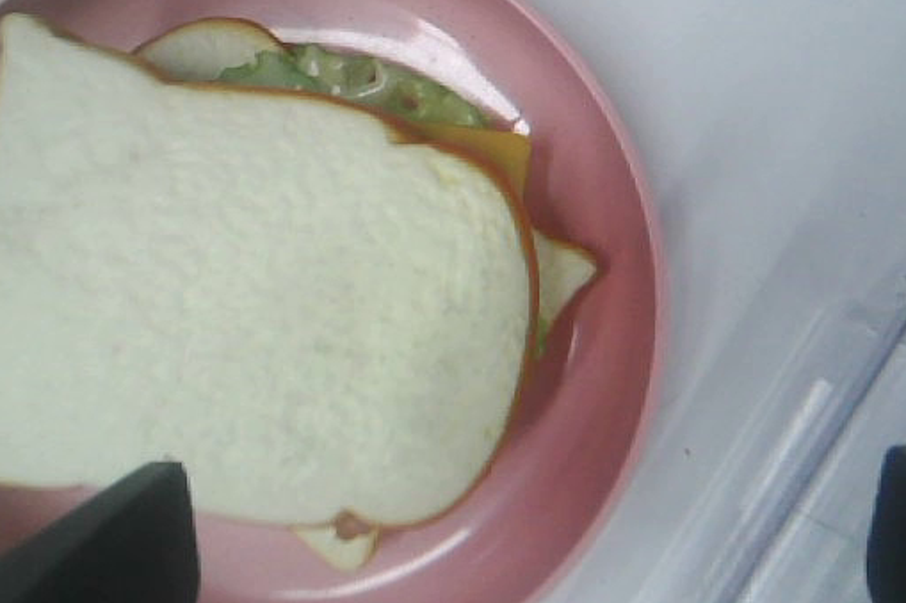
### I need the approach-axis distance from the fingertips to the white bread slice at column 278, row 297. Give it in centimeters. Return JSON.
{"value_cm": 9.3}

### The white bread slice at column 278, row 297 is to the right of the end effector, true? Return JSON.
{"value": false}

